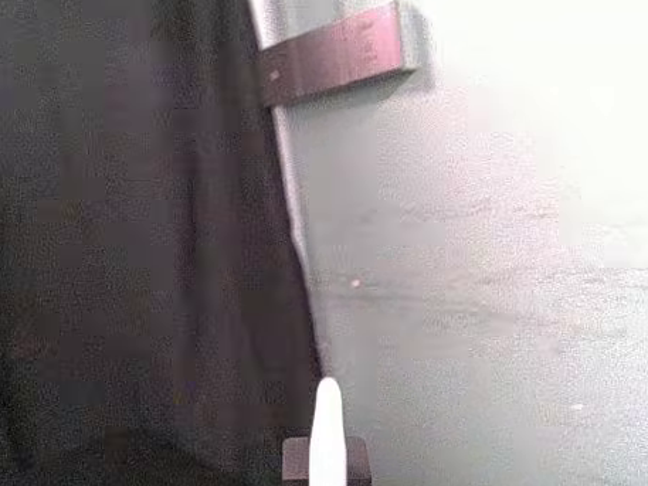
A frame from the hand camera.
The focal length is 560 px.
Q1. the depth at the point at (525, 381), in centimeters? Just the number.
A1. 74.3

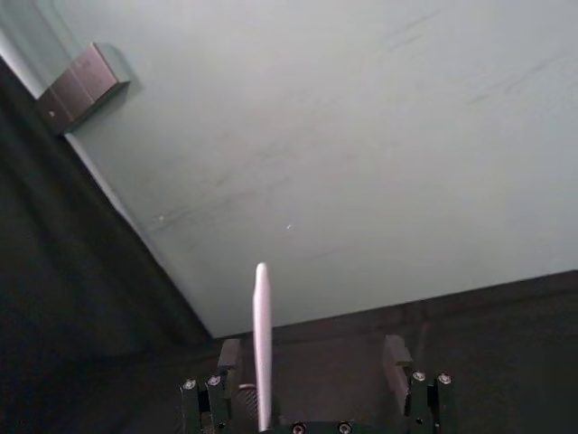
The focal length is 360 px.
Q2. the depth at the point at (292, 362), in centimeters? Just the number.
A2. 43.0

